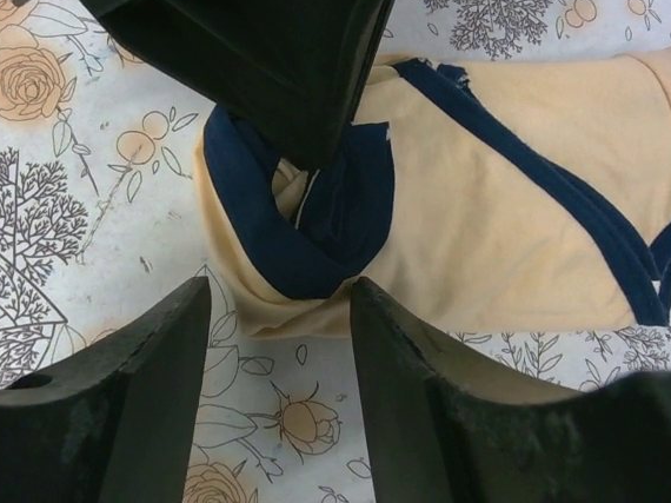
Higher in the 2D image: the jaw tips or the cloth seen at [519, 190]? In the 2D image, the cloth seen at [519, 190] appears higher than the jaw tips.
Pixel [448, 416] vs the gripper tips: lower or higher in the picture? In the picture, pixel [448, 416] appears lower than the gripper tips.
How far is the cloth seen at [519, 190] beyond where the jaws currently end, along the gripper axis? Approximately 25 mm.
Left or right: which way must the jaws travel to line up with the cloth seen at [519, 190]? Right, that's it.
